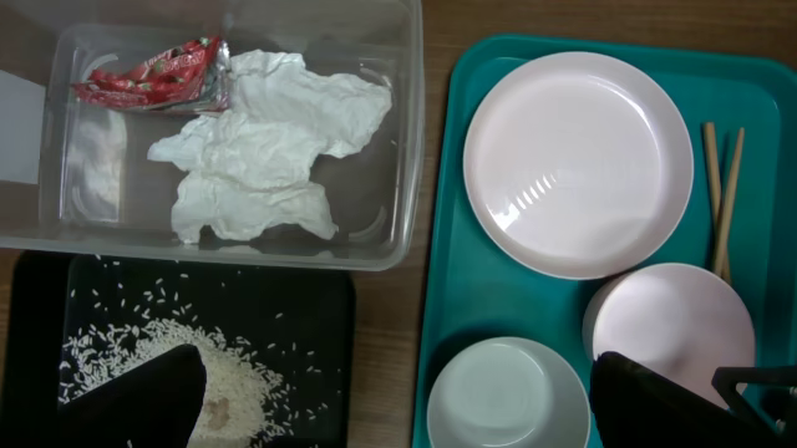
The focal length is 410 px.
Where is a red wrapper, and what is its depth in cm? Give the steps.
Location: (176, 82)
Edge pixels: (87, 81), (224, 73)
Apparent size = √((224 − 87)² + (81 − 73)²) = 137 px
Actual size ≈ 11.5 cm
Depth = focal length × actual size ÷ apparent size = 410 × 11.5 ÷ 137 = 34.4 cm
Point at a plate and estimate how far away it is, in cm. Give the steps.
Location: (579, 162)
Edge pixels: (497, 84), (658, 245)
Apparent size = √((658 − 497)² + (245 − 84)²) = 228 px
Actual size ≈ 18.8 cm
Depth = focal length × actual size ÷ apparent size = 410 × 18.8 ÷ 228 = 33.8 cm
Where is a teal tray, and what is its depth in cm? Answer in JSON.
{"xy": [491, 299], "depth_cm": 34.7}
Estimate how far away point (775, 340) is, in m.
0.336
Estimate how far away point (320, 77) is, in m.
0.340
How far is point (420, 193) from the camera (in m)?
0.348
